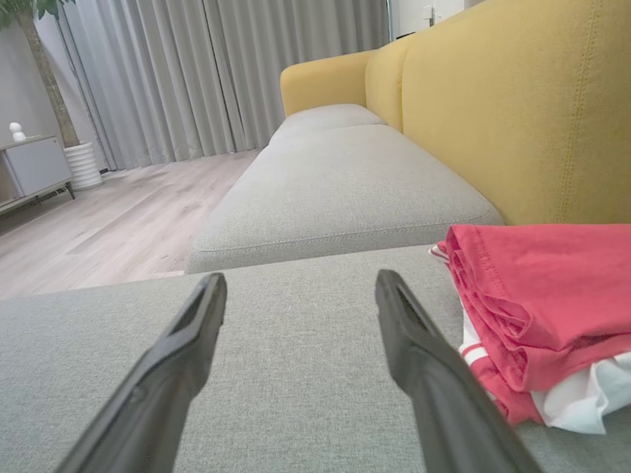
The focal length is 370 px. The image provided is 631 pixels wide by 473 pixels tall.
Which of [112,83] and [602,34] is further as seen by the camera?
[112,83]

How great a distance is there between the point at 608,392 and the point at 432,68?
1.045 m

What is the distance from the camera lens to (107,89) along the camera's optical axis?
351.1 centimetres

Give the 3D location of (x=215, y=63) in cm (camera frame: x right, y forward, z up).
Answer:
(-92.5, 342.8, 159.3)

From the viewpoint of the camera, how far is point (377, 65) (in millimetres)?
2081

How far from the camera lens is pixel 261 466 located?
0.635 ft

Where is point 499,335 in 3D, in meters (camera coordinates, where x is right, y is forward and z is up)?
(0.109, 0.222, -0.059)

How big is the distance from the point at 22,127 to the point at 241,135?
5.919 ft

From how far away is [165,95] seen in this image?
3529mm

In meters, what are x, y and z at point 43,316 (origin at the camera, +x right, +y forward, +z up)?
(-0.303, 0.389, -0.090)

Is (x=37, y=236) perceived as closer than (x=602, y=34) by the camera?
No

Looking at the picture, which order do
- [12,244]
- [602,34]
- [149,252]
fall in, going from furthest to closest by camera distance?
[12,244] → [149,252] → [602,34]

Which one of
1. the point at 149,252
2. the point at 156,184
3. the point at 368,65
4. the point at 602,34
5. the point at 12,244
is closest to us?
the point at 602,34

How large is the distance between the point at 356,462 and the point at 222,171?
2.888m

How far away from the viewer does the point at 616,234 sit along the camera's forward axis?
26.2cm

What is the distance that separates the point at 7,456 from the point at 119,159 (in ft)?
13.424

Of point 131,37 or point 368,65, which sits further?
point 131,37

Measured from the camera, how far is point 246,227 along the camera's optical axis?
0.646 metres

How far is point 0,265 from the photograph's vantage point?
5.448ft

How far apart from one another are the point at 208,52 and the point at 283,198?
3.247 m

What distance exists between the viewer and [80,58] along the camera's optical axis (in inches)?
134.21

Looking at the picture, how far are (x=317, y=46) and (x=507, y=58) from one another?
3.103 m

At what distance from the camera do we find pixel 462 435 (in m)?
0.064
